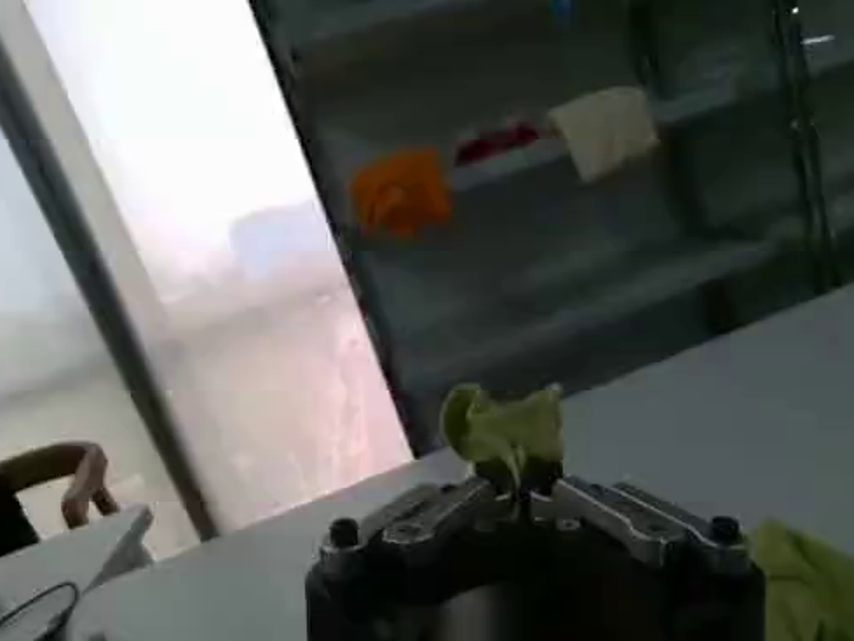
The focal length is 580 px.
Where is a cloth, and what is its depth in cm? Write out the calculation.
Pixel: (605, 122)
Edges: (591, 94), (626, 161)
Apparent size = √((626 − 591)² + (161 − 94)²) = 76 px
Actual size ≈ 15.3 cm
Distance from the camera = focal length × actual size / apparent size = 580 × 15.3 / 76 = 116.8 cm
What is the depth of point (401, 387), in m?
1.190
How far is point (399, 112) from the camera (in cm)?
146.9
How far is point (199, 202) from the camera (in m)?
1.581
